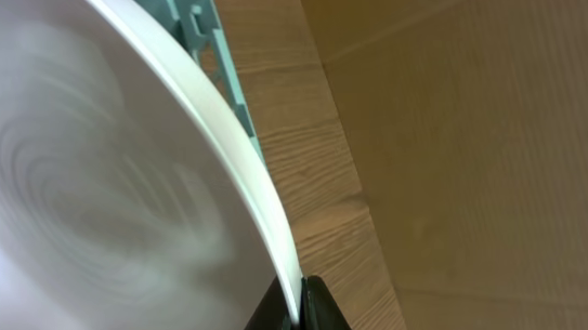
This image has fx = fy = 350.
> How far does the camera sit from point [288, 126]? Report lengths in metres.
0.468m.
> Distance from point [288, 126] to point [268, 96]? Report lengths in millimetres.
47mm.
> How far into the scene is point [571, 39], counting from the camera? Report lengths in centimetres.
34.9cm.
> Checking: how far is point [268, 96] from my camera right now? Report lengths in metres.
0.454m.
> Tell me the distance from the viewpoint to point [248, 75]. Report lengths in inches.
17.2in.
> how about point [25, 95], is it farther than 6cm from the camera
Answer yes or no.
Yes.
